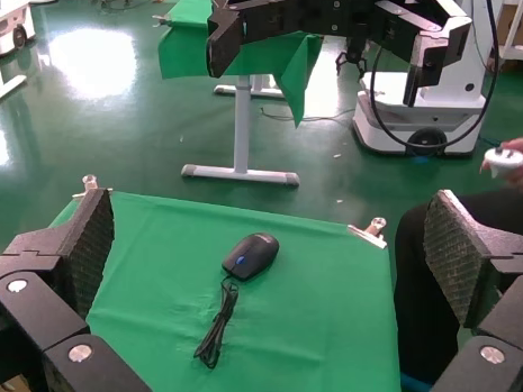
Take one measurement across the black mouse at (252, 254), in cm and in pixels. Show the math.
True size: about 8.7 cm
Edges: (233, 275), (271, 236)
Size in pixels = sqrt((271 - 233)^2 + (275 - 236)^2) = 54 px
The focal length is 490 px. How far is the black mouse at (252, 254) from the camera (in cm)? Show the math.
Distance from the camera = focal length * true size / size in pixels = 490 * 8.7 / 54 = 78.9 cm
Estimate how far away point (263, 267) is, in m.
0.749
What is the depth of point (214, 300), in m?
0.705
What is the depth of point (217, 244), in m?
0.808
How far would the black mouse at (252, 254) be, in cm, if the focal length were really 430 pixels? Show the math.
Distance from the camera = focal length * true size / size in pixels = 430 * 8.7 / 54 = 69.3 cm
